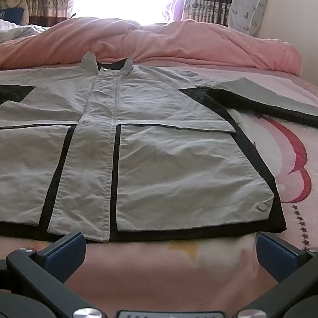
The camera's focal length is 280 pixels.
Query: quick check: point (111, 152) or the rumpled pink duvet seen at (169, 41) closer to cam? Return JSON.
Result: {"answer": "point (111, 152)"}
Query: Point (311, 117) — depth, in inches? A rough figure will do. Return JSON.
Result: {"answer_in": 24}
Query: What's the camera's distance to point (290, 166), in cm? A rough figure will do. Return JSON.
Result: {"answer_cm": 44}
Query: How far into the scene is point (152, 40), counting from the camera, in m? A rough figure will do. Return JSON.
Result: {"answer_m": 1.07}
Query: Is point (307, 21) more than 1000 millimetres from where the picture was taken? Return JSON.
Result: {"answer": true}
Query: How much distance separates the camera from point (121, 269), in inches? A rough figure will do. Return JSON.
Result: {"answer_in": 9}
